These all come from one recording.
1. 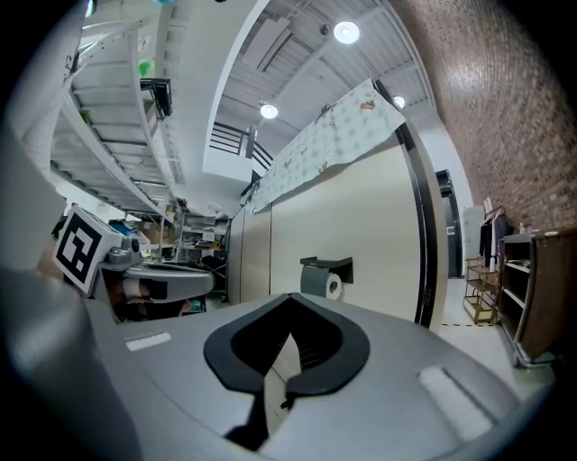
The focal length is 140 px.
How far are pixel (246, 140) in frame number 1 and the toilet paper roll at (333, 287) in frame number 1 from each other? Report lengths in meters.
3.43

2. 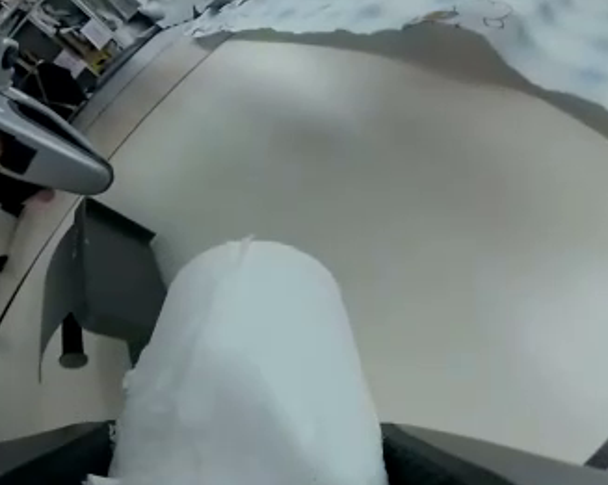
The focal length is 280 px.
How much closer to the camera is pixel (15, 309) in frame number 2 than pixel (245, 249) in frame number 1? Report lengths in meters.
0.80

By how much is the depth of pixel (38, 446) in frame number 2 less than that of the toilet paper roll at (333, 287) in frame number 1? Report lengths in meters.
0.37

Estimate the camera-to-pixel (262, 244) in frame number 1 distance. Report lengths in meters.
0.98

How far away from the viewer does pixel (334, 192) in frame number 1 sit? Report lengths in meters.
0.48

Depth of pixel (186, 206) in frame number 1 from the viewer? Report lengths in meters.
2.27

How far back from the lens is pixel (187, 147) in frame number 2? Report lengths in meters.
0.40

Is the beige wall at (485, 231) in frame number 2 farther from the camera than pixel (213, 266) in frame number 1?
no

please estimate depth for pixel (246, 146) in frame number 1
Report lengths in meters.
2.71

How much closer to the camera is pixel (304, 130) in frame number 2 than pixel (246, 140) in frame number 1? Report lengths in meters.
2.49

